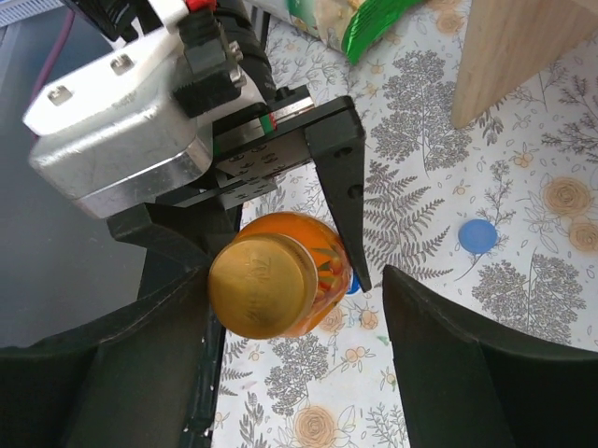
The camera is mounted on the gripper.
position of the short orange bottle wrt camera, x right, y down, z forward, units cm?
(-0.8, 1.9, 13.1)

